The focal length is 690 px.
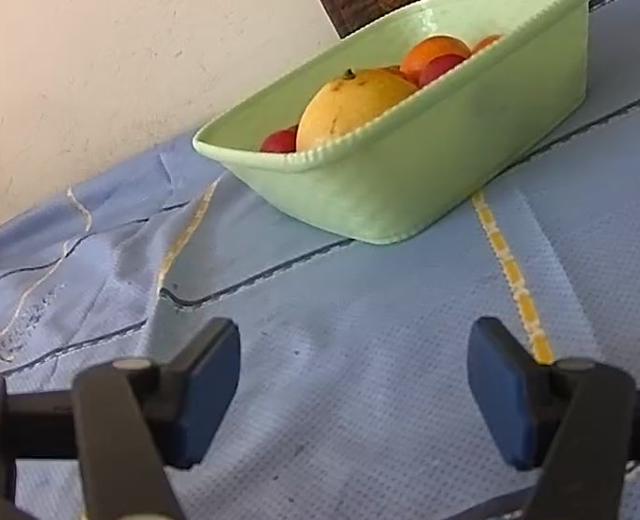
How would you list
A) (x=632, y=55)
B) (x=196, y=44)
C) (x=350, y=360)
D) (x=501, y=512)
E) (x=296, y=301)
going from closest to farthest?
1. (x=501, y=512)
2. (x=350, y=360)
3. (x=296, y=301)
4. (x=632, y=55)
5. (x=196, y=44)

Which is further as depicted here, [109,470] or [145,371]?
[145,371]

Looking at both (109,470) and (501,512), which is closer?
(109,470)

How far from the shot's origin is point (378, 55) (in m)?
0.416

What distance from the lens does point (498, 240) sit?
24.3cm

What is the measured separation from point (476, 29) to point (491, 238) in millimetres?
181

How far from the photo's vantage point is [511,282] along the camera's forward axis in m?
0.221

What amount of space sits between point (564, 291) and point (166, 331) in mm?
172

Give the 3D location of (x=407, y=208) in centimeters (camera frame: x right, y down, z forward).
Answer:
(3.4, -2.0, 27.0)

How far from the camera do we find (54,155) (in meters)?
0.588

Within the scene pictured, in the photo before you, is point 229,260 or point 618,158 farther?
point 229,260

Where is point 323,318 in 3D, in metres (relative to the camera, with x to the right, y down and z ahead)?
(0.001, 0.022, 0.260)

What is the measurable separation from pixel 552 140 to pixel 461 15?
132mm

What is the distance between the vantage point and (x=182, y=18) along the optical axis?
20.48 inches

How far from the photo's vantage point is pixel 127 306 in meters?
0.359

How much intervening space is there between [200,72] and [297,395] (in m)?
0.379

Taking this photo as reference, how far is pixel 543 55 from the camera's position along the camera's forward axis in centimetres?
27.1

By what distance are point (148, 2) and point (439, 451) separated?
45.1 centimetres

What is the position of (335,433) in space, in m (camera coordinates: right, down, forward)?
(0.004, 0.052, 0.205)

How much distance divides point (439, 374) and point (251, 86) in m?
0.394

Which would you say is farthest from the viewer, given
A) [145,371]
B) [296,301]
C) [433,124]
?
[296,301]

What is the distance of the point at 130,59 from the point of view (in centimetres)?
54.0

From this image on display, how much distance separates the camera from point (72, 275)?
0.452 m
